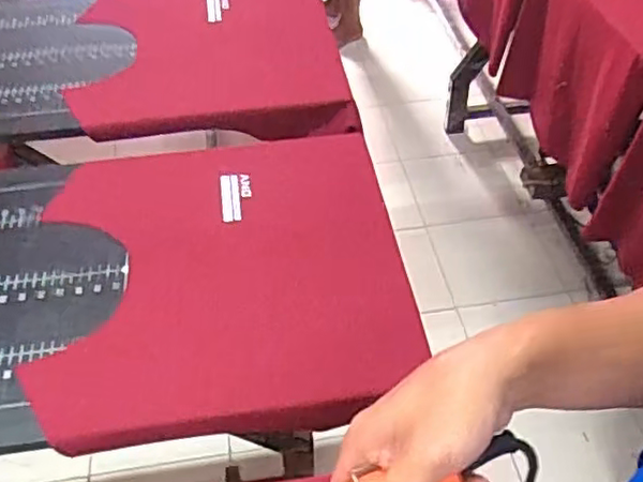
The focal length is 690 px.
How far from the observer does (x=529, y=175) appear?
200.6 centimetres

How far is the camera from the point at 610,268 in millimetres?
1895

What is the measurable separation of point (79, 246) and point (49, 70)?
17.34 inches

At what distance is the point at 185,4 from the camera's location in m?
1.360

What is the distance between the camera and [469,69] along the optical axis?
7.536 feet

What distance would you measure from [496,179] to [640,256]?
1.166 metres

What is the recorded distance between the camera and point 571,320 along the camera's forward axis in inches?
15.88

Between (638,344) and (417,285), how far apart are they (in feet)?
5.426

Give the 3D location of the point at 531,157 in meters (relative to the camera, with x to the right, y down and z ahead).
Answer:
(0.656, -0.260, 2.158)

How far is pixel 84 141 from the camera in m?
1.041

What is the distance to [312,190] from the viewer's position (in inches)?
35.64

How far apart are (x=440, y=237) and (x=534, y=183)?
0.327m

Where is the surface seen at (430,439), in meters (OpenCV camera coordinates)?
(0.056, 0.102, 0.354)

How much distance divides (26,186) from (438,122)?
208.4 cm

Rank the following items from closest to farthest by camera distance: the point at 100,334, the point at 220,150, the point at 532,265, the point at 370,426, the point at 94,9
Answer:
1. the point at 370,426
2. the point at 100,334
3. the point at 220,150
4. the point at 94,9
5. the point at 532,265

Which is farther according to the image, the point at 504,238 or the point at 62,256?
the point at 504,238

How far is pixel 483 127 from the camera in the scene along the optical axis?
8.103ft

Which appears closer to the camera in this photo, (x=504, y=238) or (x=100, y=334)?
(x=100, y=334)

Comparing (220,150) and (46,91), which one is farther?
(46,91)

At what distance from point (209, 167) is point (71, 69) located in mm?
390

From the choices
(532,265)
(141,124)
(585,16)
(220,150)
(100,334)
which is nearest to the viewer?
(100,334)

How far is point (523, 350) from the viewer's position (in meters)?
0.374

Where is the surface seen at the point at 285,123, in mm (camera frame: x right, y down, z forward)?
(-56, -182, 1068)
